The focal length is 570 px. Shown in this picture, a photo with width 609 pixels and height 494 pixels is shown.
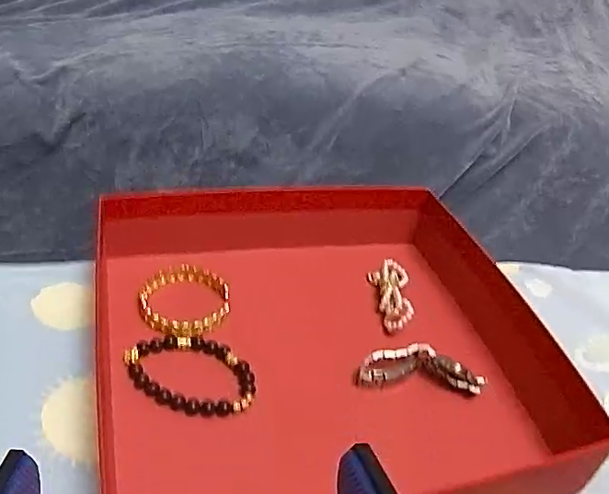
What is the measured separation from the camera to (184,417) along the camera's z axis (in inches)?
10.94

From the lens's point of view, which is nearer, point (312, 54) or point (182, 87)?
point (182, 87)

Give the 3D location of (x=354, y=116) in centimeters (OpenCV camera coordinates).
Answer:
(7.8, -19.2, 82.7)

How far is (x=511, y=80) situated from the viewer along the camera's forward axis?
95.8 centimetres

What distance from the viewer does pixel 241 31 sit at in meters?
0.901

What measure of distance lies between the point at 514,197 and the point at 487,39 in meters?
0.394

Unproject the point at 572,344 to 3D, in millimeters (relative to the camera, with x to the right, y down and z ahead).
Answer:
(195, 62, 373)

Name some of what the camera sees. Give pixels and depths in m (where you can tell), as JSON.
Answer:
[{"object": "dark bead bracelet", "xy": [190, 376]}, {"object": "red tray", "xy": [511, 326], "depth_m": 0.334}, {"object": "gold bracelet", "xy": [186, 298]}, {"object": "blue-grey throw", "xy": [207, 50], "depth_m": 0.822}, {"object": "pink bead strand", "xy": [391, 296]}, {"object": "silver chain bracelet", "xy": [419, 360]}]

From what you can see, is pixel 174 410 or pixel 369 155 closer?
pixel 174 410

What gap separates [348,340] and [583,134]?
79.3 centimetres

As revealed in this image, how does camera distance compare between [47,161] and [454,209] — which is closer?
[47,161]

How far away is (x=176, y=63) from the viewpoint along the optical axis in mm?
789

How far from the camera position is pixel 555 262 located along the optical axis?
95.7 centimetres

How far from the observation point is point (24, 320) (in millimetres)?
317

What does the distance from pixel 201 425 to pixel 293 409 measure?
5.0 cm

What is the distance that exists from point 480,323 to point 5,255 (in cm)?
72.1

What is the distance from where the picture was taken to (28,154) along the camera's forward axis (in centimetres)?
74.8

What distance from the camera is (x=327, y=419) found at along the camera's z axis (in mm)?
293
